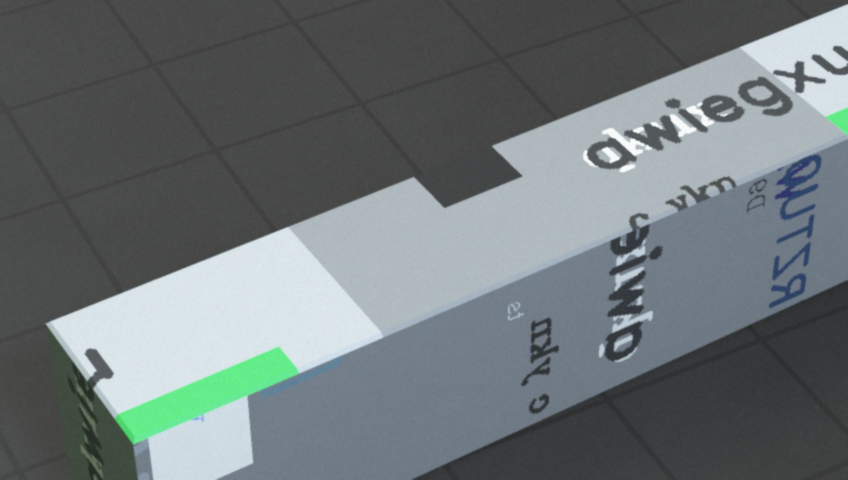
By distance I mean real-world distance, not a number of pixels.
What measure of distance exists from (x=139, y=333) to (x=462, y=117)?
14.6cm

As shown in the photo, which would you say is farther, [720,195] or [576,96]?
[576,96]

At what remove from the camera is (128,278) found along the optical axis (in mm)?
520

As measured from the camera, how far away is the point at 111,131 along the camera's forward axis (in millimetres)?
561

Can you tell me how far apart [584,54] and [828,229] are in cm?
10.5

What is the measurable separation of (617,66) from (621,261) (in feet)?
0.40

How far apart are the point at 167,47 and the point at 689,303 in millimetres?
169

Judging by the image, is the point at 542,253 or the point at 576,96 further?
the point at 576,96

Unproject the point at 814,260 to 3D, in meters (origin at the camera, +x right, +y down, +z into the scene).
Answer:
(0.085, 0.004, 0.504)

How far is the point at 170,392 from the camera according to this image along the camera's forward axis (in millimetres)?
429

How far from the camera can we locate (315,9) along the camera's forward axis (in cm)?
59.9

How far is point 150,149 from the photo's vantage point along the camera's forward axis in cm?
55.5

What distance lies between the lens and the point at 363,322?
443 mm

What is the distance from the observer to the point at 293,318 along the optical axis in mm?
444

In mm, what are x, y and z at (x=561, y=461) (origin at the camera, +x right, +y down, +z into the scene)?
(28, 46, 475)

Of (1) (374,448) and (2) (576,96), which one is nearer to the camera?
(1) (374,448)

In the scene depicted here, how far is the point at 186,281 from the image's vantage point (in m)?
0.45

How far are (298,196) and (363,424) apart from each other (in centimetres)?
10.2

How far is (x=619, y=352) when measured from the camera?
484 mm

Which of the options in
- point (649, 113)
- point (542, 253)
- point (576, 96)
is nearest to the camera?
point (542, 253)

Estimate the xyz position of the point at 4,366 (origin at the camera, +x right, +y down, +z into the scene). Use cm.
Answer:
(-9.1, 2.7, 49.9)

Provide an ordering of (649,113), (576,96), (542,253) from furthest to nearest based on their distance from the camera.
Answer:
(576,96), (649,113), (542,253)

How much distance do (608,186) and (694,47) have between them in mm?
121
